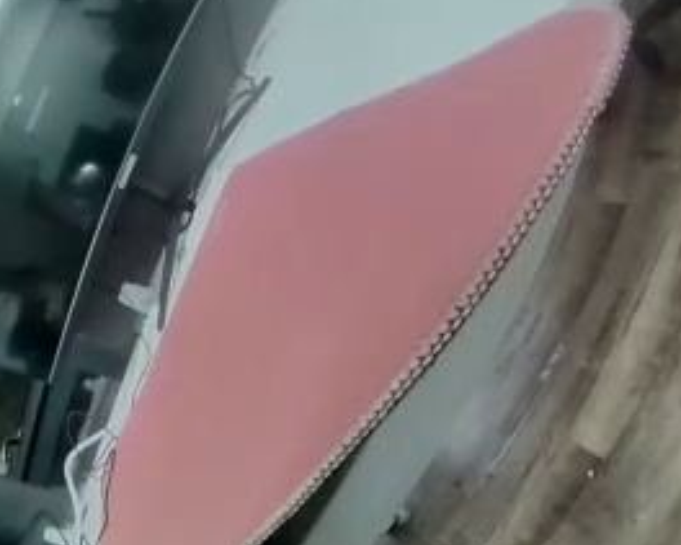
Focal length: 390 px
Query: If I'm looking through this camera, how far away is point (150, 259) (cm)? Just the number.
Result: 59.8
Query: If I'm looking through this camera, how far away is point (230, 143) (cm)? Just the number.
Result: 51.7
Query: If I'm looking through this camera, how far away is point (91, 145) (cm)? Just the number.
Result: 44.0
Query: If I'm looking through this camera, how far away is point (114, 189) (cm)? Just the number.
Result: 46.0
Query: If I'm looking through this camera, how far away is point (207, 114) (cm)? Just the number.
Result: 61.4
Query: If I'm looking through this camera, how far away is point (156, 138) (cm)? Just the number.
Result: 55.8
